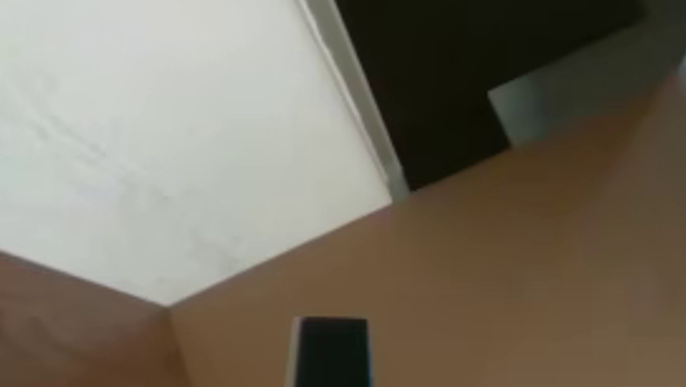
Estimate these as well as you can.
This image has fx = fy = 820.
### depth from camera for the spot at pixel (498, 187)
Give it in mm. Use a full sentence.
The spot at pixel (498, 187) is at a depth of 1095 mm.

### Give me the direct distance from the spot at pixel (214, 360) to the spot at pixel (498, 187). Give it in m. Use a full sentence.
The distance of the spot at pixel (214, 360) from the spot at pixel (498, 187) is about 0.453 m.

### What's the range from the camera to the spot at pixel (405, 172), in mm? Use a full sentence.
Relative to the camera, the spot at pixel (405, 172) sits at a depth of 1130 mm.

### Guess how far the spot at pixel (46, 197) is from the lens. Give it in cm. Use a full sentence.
In camera coordinates, the spot at pixel (46, 197) has a depth of 72.0 cm.

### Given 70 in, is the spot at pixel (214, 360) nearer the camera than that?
Yes.

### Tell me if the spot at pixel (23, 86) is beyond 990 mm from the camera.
No.

